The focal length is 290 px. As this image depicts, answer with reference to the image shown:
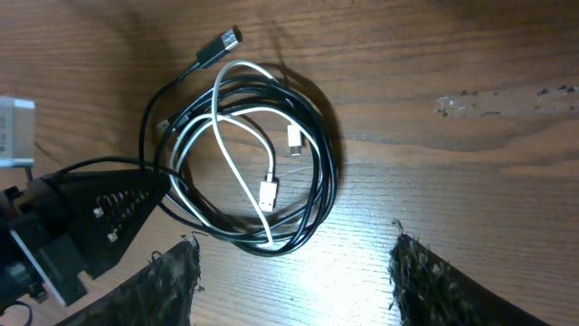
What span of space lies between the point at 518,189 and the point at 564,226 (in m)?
0.035

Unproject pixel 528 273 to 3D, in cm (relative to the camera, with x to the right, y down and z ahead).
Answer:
(16.5, 7.7, 19.8)

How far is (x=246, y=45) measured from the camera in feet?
0.773

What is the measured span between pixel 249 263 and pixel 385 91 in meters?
0.195

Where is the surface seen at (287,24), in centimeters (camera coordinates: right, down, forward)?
(0.0, -10.3, 22.1)

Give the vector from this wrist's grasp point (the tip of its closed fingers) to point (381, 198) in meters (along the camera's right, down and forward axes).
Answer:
(0.072, -0.007, 0.128)

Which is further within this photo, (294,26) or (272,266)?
(272,266)

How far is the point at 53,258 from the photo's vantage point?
0.175m

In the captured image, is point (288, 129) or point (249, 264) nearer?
point (288, 129)

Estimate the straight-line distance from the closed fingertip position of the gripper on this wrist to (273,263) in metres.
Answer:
0.185

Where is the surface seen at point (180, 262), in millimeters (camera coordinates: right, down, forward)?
(-31, 29, 85)

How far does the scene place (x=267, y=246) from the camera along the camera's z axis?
0.265 m

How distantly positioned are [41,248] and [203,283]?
165 mm

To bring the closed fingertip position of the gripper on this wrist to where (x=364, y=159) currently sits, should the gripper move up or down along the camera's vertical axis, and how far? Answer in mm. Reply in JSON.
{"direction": "up", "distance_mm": 36}

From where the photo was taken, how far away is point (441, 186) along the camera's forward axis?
0.677 ft

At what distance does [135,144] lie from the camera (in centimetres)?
29.8

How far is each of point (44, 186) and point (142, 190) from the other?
0.063 metres

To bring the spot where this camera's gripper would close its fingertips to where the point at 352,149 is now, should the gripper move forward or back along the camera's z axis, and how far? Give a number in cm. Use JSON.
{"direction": "forward", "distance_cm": 12.8}

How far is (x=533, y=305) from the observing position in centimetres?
20.1

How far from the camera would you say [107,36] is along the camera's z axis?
0.283 m

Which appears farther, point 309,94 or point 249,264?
point 249,264

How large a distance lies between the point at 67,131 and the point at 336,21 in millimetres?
316

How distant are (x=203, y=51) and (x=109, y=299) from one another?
220mm

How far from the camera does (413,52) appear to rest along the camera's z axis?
19.6cm

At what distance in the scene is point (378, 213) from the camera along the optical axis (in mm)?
226
